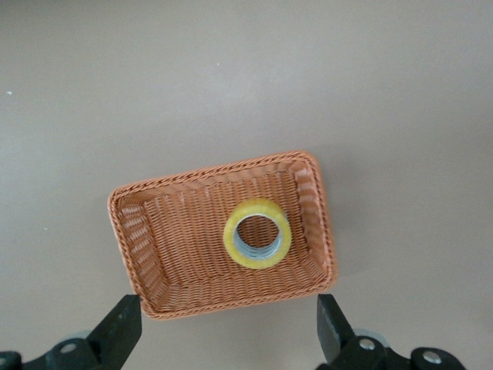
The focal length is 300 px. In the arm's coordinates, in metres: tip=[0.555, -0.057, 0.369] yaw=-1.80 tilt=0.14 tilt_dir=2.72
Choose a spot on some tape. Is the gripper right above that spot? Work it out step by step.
Tape: at (257, 233)
Going straight down, the gripper lands at: (248, 178)
Error right in the picture ≈ 0.015 m
Error up in the picture ≈ -0.101 m
Picture right, in the arm's axes = (cos(yaw), sin(yaw)) = (cos(-1.80), sin(-1.80)) = (-0.227, -0.974)
Picture up, in the arm's axes = (-sin(yaw), cos(yaw)) = (0.974, -0.227)
Move = error right × picture right + error up × picture up = 0.015 × (-0.227, -0.974) + (-0.101) × (0.974, -0.227) = (-0.102, 0.008) m
Target = tip + move = (0.555, -0.057) + (-0.102, 0.008) = (0.453, -0.049) m
Distance to move = √((-0.102)² + 0.008²) = 0.102 m
Lined up (within 0.02 m)? 0.102 ≥ 0.02, so no
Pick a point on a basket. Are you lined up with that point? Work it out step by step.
Basket: at (153, 232)
Going straight down, the gripper lands at: (248, 178)
Error right in the picture ≈ -0.173 m
Error up in the picture ≈ -0.097 m
Picture right, in the arm's axes = (cos(yaw), sin(yaw)) = (cos(-1.80), sin(-1.80)) = (-0.227, -0.974)
Picture up, in the arm's axes = (-sin(yaw), cos(yaw)) = (0.974, -0.227)
Move = error right × picture right + error up × picture up = -0.173 × (-0.227, -0.974) + (-0.097) × (0.974, -0.227) = (-0.055, 0.191) m
Target = tip + move = (0.555, -0.057) + (-0.055, 0.191) = (0.500, 0.134) m
Distance to move = √((-0.055)² + 0.191²) = 0.199 m
Lined up (within 0.02 m)? 0.199 ≥ 0.02, so no
